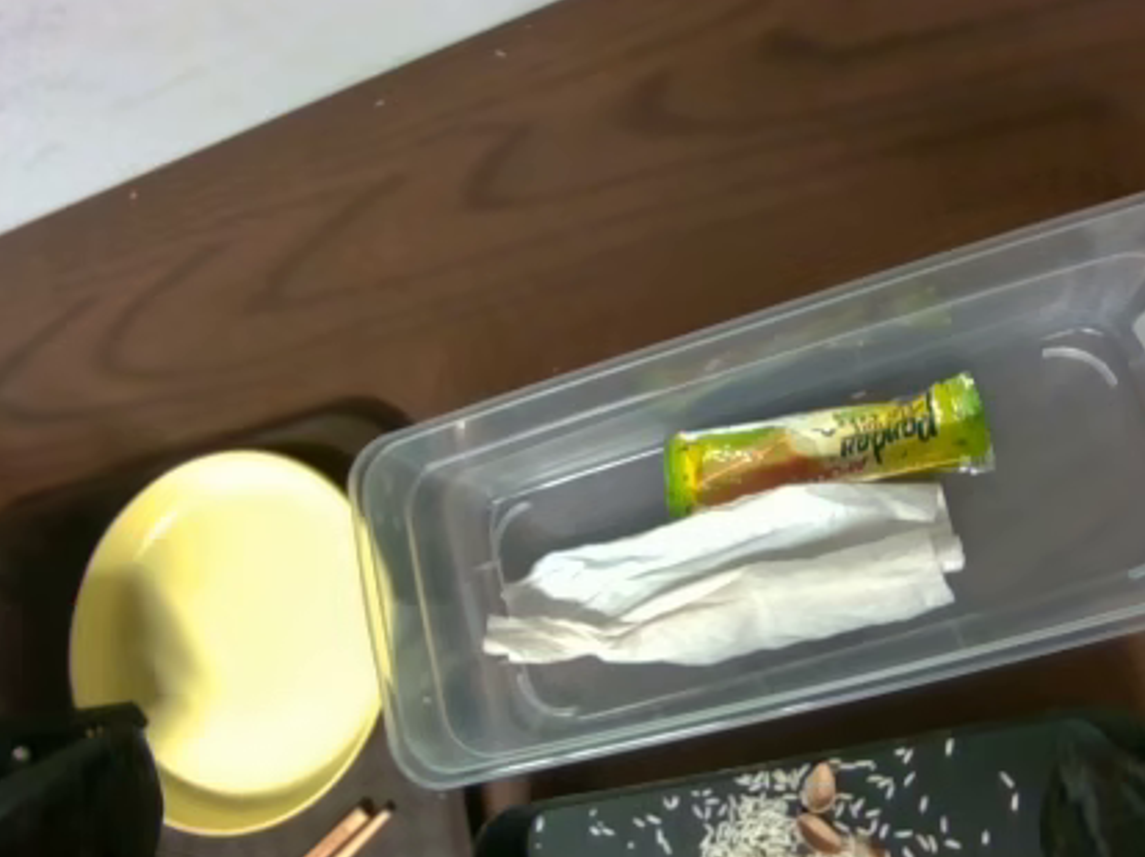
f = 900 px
Does the white napkin have a width larger than 3 centimeters?
A) Yes B) No
A) Yes
How long is the white napkin in reality?
A) 12 centimeters B) 19 centimeters
B) 19 centimeters
Which is more close to camera, the yellow plate or the white napkin?
A) the white napkin B) the yellow plate
A) the white napkin
If you measured straight from the yellow-green wrapper @ 919,432 to the yellow plate @ 219,637 with a ruler, what would you get?
A) 51 centimeters B) 35 centimeters C) 25 centimeters
B) 35 centimeters
